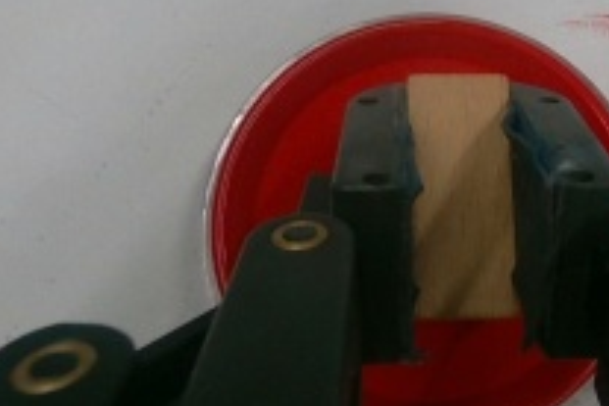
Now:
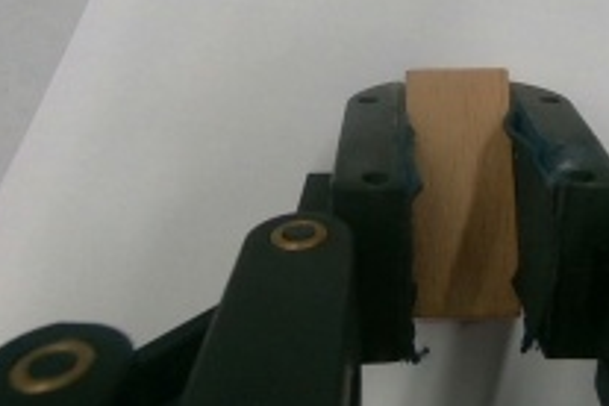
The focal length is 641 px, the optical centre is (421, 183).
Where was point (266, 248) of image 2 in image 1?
on the gripper
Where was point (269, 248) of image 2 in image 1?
on the gripper
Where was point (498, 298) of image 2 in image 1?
moved
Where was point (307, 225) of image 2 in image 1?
on the gripper
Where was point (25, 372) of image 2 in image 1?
on the gripper
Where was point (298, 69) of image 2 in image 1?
out of view
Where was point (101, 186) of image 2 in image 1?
out of view
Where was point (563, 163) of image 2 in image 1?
on the gripper
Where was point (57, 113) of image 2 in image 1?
out of view
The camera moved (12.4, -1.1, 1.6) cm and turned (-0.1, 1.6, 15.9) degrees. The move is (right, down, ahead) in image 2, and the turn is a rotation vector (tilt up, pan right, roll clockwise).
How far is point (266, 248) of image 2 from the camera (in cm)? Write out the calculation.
In image 1: it moves with the camera, so can't triangulate
Estimated depth: about 7.4 cm
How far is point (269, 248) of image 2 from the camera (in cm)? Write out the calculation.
In image 1: it moves with the camera, so can't triangulate
Estimated depth: about 7.4 cm
